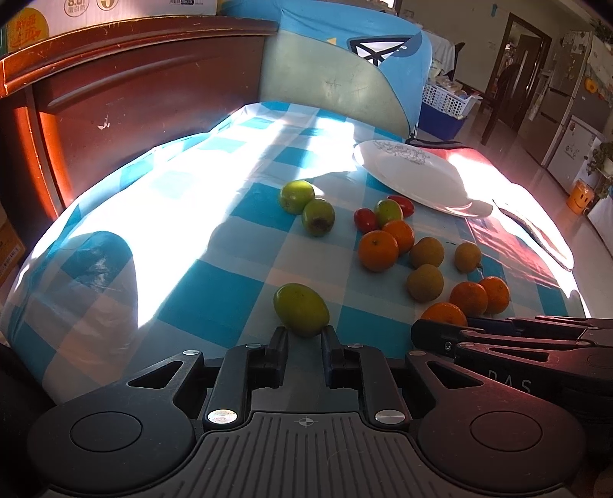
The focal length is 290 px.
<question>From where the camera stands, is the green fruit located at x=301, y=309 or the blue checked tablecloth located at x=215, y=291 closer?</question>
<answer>The green fruit</answer>
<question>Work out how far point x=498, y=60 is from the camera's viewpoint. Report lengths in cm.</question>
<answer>289.5 centimeters</answer>
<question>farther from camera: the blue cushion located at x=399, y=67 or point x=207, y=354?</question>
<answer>The blue cushion located at x=399, y=67</answer>
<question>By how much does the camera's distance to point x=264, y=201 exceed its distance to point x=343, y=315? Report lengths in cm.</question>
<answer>7.4 centimeters</answer>
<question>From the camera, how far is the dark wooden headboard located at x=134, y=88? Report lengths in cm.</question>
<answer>20.8 centimeters</answer>
